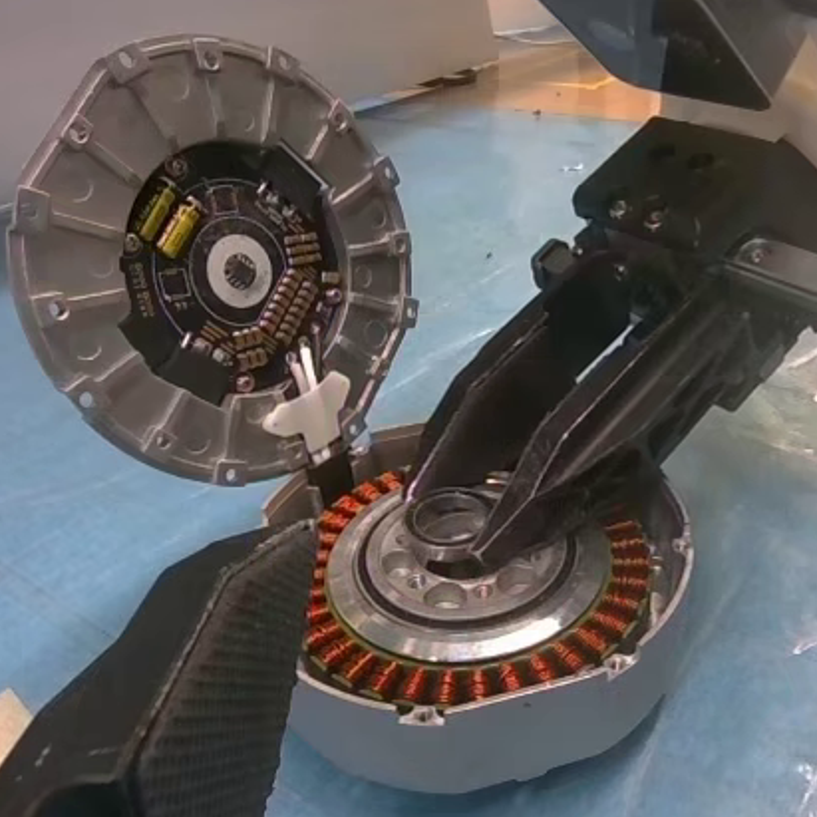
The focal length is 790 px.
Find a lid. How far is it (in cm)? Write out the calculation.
Position in the image: (209, 241)
Endpoints: (123, 449), (302, 70)
Size in the image = √((302 − 123)² + (449 − 70)²) = 419 px
Actual size ≈ 8.8 cm
Depth = focal length × actual size ÷ size in the image = 790 × 8.8 ÷ 419 = 16.6 cm
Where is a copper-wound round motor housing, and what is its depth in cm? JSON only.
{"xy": [448, 680], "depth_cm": 13.9}
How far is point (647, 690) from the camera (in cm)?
14.4
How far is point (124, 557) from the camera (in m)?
0.217
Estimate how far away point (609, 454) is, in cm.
15.6
